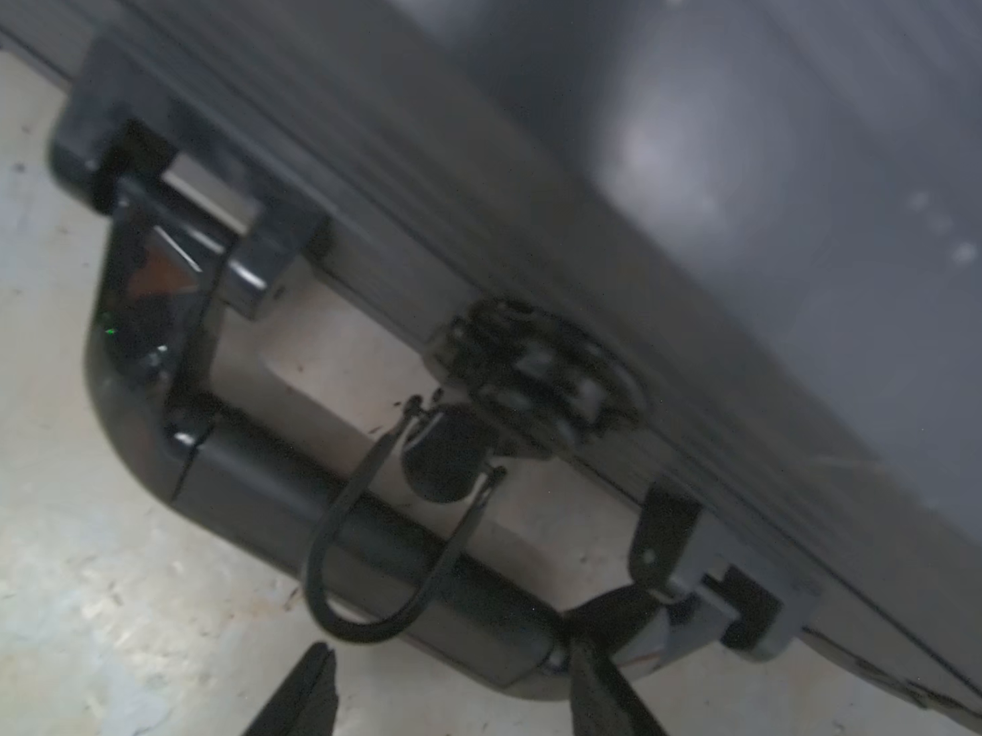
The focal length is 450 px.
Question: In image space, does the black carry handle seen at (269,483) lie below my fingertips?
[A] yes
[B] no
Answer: B

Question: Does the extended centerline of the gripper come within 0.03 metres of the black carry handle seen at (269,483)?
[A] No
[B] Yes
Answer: A

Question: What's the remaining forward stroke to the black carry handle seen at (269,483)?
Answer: 9 millimetres

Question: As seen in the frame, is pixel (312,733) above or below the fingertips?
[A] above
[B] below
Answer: B

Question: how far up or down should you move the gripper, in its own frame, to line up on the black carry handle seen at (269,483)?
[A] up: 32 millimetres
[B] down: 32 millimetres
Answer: A

